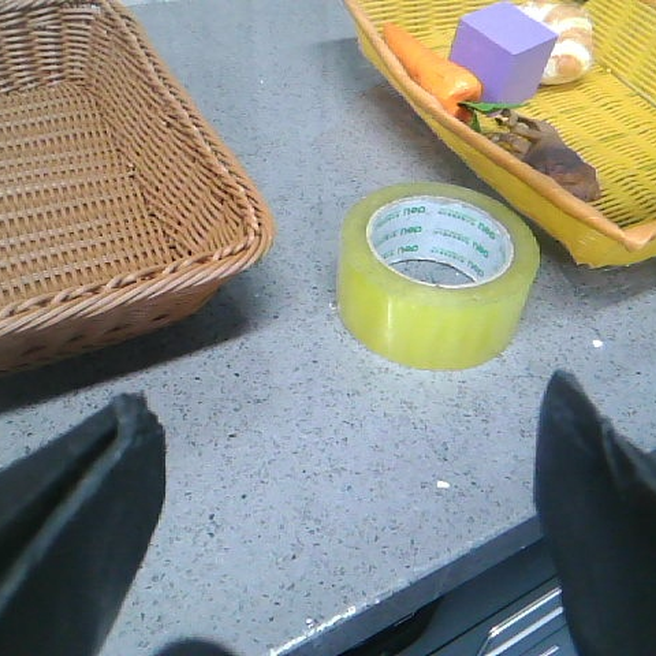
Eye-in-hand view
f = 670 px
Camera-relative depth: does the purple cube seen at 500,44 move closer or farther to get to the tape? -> closer
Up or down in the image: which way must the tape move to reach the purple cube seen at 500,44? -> up
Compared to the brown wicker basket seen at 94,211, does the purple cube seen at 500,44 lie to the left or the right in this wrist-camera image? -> right
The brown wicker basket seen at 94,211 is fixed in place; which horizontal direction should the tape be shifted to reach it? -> left
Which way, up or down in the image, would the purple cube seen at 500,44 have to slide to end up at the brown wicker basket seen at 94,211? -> down
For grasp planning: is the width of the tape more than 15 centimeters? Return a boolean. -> false
